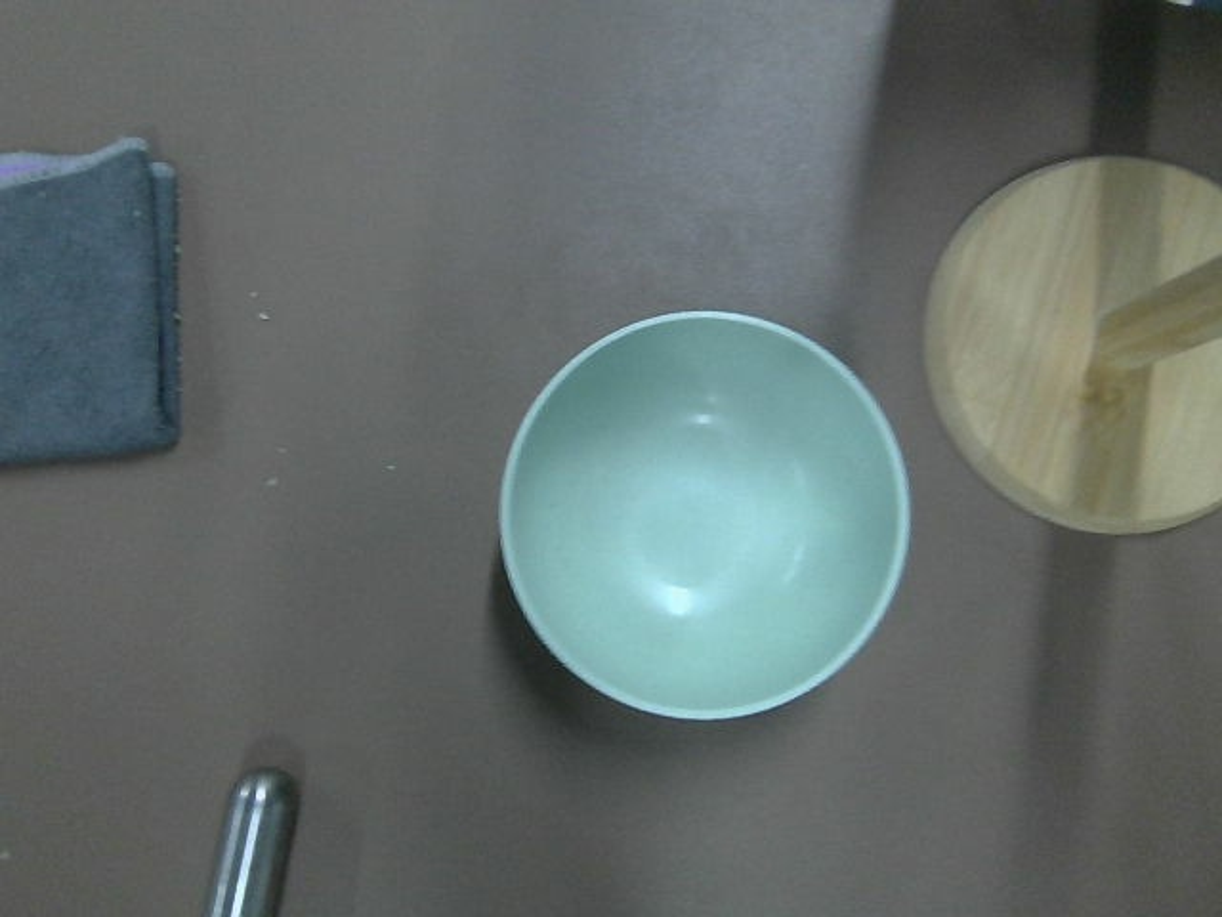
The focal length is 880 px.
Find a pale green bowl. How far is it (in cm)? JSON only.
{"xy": [707, 486], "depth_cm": 34.1}
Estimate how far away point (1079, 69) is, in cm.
36.7
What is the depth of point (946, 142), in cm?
36.3
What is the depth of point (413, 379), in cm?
35.4
